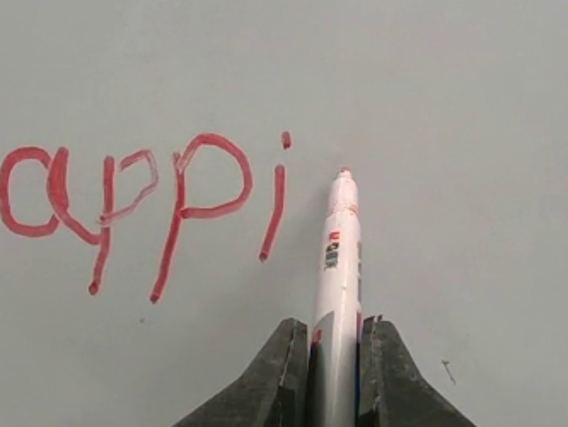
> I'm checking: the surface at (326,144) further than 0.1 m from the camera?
yes
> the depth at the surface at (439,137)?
21.8 cm
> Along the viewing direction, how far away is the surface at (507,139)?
21.8 cm
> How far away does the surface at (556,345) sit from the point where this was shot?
24.3 cm
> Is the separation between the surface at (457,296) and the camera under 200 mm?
no
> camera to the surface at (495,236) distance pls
22.9 cm
